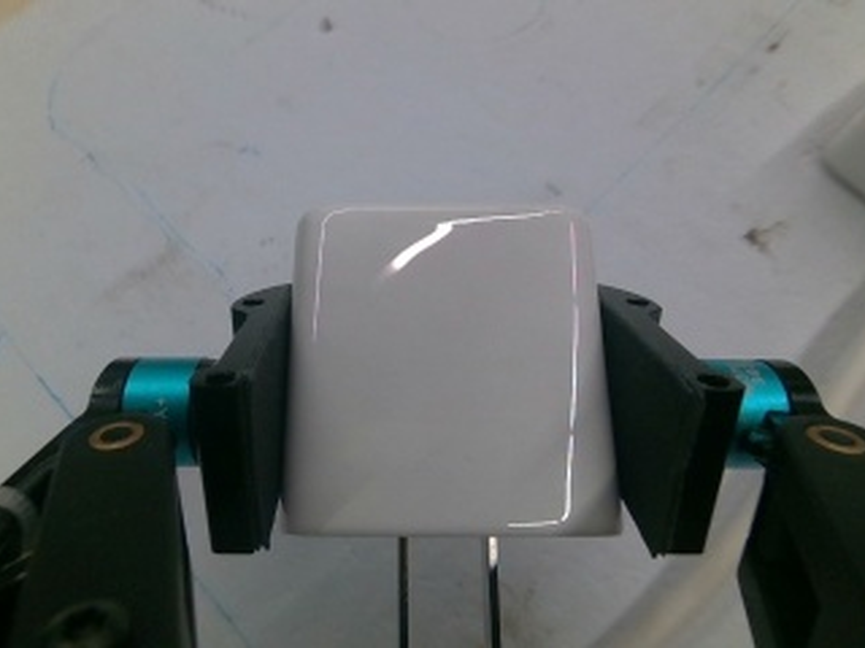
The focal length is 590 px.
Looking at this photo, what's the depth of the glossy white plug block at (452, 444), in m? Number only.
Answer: 0.088
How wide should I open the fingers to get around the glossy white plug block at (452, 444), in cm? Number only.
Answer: 4.8
